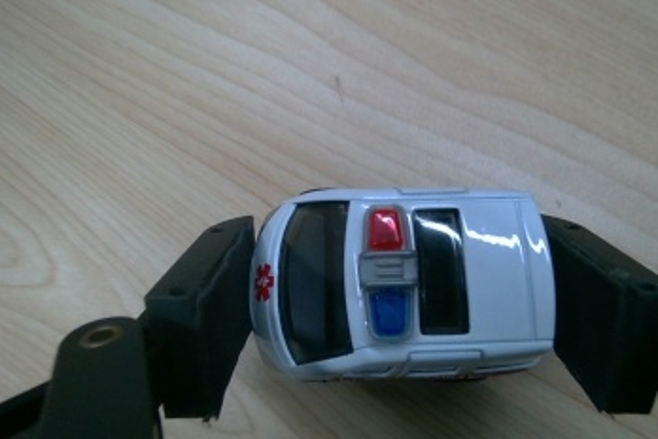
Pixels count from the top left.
The toy car at (401, 277) appears at a camera distance of 2.8 inches.
The toy car at (401, 277) is approximately 1.3 inches in width.
Lengthwise, the toy car at (401, 277) comes in at around 2.2 inches.
